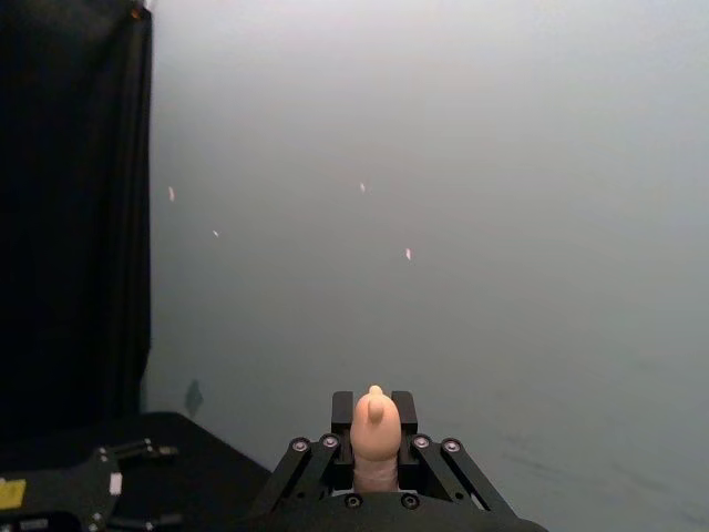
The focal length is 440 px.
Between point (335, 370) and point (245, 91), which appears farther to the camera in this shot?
point (245, 91)

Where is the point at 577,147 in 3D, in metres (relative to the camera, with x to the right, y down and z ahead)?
(0.211, -0.111, 0.404)

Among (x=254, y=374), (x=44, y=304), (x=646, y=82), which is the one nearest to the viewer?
(x=646, y=82)

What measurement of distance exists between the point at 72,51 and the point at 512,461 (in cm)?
108.6

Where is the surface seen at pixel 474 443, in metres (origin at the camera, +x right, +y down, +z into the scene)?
(0.132, 0.191, 0.467)

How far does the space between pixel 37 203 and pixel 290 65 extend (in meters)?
0.603

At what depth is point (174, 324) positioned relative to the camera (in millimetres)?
906

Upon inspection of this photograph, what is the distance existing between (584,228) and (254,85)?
57.6 centimetres

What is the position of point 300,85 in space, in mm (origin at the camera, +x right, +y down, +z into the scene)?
(-78, -274, 660)

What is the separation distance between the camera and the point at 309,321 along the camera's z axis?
0.638 metres

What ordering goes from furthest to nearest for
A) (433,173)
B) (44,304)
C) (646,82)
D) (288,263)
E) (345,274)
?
(44,304) → (288,263) → (345,274) → (433,173) → (646,82)

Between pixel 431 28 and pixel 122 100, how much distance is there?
0.765m

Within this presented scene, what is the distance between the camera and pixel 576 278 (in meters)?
0.404

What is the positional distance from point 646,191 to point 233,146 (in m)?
0.632

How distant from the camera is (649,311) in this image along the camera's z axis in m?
0.366

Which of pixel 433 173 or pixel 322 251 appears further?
pixel 322 251

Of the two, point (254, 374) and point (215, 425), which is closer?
point (254, 374)

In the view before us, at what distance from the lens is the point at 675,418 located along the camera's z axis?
13.90 inches

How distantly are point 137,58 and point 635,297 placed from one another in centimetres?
106.4

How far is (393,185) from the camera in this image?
54.2 cm

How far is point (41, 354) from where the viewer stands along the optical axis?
0.890 meters

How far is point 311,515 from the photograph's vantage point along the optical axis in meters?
0.095

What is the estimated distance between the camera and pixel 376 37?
565mm
